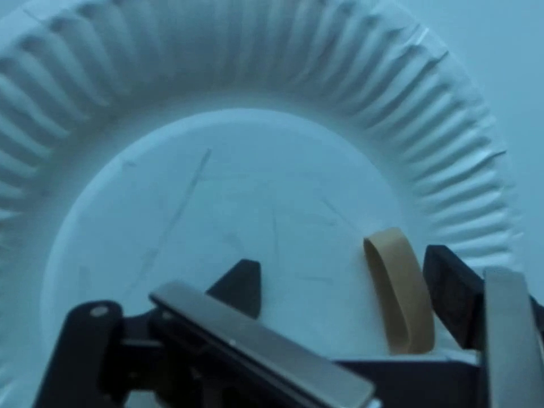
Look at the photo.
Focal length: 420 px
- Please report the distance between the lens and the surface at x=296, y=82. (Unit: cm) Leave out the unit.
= 15.0
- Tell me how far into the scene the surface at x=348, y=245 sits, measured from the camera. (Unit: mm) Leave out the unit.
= 166
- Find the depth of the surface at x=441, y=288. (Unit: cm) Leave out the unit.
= 16.1
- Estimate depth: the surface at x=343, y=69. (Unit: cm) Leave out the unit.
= 15.0
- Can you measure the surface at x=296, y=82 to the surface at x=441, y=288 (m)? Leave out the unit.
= 0.095
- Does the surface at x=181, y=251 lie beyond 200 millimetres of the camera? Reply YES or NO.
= NO
